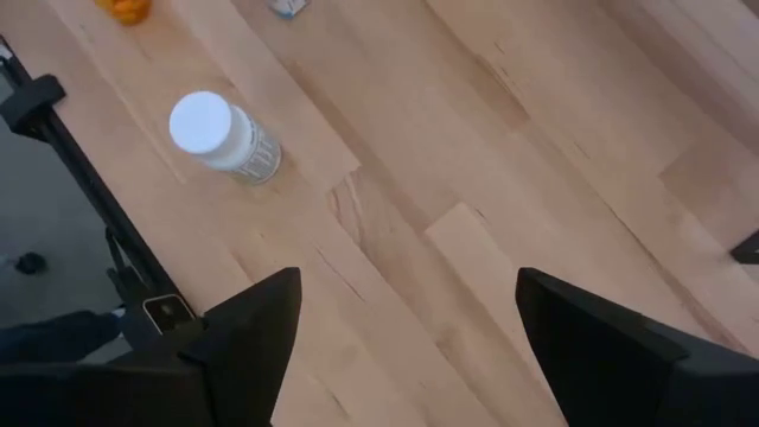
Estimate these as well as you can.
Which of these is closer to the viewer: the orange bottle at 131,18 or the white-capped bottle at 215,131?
the white-capped bottle
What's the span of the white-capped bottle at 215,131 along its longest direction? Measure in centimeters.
approx. 9.5cm
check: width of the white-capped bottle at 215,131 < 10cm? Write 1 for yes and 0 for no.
1
